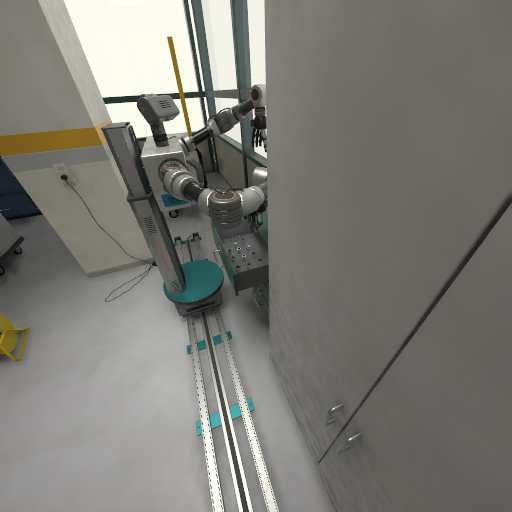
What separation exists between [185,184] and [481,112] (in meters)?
0.752

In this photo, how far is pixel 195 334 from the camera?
1439 mm

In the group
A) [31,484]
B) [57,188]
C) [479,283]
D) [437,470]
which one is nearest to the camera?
[479,283]

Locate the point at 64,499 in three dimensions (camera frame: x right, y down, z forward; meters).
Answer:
(-0.809, 1.028, 0.900)

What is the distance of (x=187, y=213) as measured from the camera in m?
2.969

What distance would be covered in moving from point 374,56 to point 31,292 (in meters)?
2.743

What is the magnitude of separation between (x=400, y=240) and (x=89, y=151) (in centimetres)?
193.9

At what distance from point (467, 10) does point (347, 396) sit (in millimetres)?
629

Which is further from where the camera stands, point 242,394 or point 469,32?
point 242,394

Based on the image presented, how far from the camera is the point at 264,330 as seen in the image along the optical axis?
58.29 inches

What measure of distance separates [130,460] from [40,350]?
1.038 metres

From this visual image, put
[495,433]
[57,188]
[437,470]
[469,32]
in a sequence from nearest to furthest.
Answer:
[469,32] < [495,433] < [437,470] < [57,188]

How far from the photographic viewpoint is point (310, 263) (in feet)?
1.679

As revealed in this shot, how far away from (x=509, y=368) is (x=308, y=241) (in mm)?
346

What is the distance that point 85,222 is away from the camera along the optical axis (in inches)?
67.84

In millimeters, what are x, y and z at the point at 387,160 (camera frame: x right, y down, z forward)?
(161, -117, 261)

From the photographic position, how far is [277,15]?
0.390m

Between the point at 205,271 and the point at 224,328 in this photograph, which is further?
the point at 205,271

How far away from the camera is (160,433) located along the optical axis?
1.060 meters

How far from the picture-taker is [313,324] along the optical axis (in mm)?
584

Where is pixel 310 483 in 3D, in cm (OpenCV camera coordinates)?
(23.1, 96.3, 90.2)

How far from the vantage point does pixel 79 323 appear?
1.603 metres

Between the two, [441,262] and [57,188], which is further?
[57,188]
